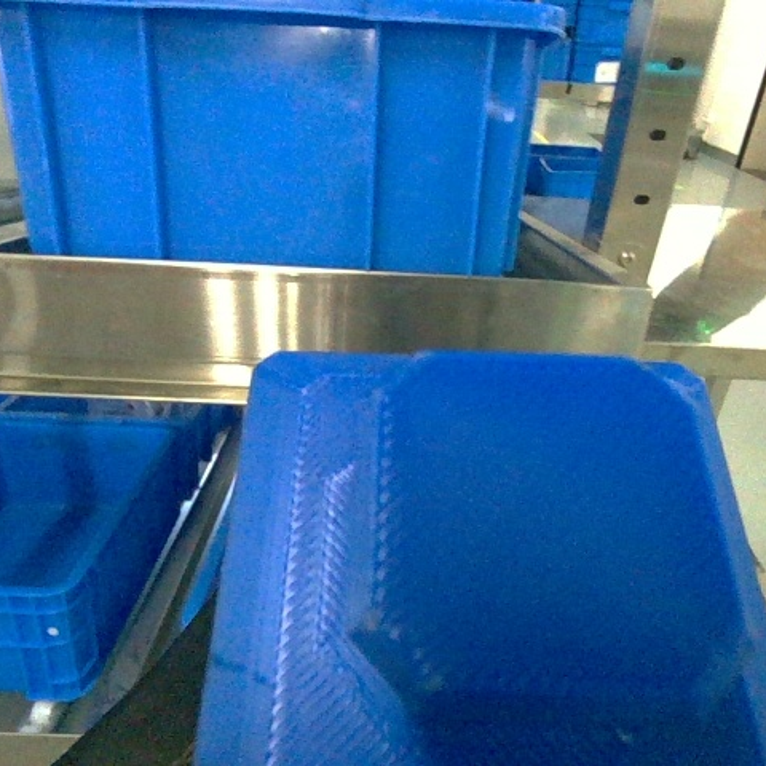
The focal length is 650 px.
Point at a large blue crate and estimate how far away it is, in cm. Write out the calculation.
Location: (264, 134)
Edges: (11, 138), (529, 138)
Size in the image = 529 − 11 = 518 px
True size ≈ 31.6 cm
Depth = focal length × true size ÷ size in the image = 650 × 31.6 ÷ 518 = 39.7 cm
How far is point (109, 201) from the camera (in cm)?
40.5
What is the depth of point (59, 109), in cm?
38.3
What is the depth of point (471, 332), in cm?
43.0
